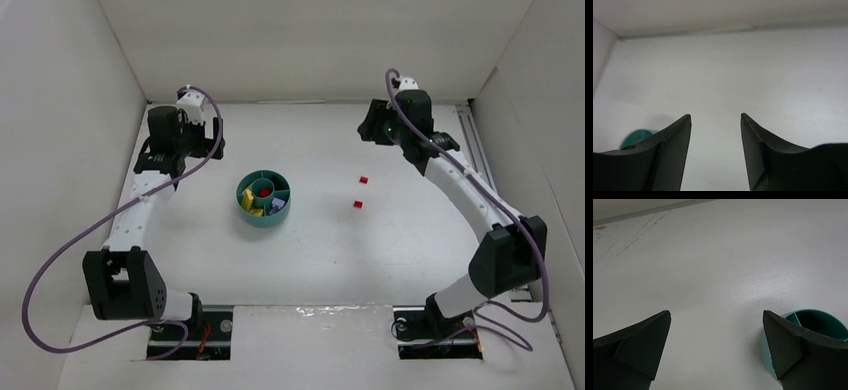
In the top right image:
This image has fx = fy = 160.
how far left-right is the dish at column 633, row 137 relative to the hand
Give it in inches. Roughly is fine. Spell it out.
Left: nine inches.
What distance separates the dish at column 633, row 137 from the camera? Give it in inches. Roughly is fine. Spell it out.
Seventeen inches.
